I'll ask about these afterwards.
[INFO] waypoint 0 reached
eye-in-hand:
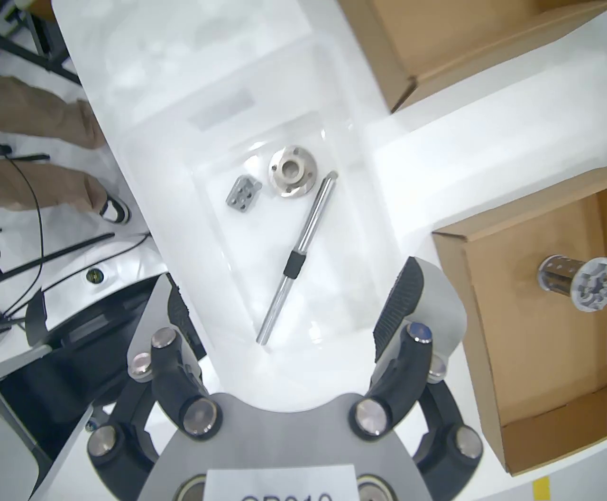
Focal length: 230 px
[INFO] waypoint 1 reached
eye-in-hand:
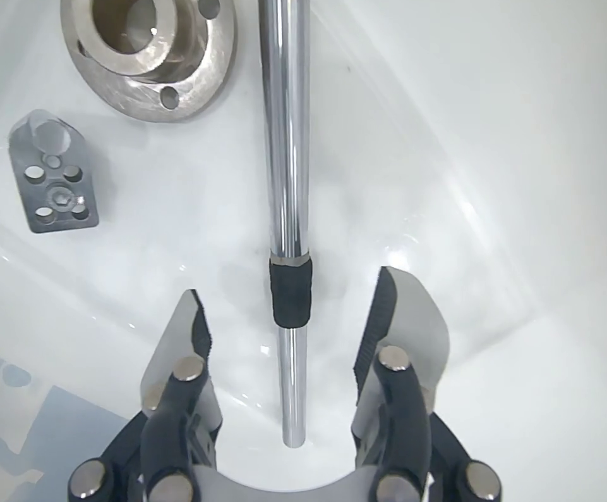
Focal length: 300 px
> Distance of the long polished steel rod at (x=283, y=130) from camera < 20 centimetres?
Yes
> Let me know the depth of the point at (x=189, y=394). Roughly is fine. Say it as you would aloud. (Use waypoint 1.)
Eight centimetres
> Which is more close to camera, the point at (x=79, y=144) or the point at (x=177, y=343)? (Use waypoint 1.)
The point at (x=177, y=343)
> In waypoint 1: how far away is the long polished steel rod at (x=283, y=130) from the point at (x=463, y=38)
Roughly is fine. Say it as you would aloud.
Seven centimetres
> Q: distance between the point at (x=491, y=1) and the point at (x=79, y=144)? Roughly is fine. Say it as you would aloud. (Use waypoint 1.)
Sixteen centimetres
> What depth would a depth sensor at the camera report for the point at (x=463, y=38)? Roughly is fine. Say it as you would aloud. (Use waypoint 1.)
Eleven centimetres
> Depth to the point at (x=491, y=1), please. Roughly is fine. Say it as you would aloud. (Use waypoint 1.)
Eleven centimetres
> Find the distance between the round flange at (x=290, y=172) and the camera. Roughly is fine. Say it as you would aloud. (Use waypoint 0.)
Twenty-seven centimetres
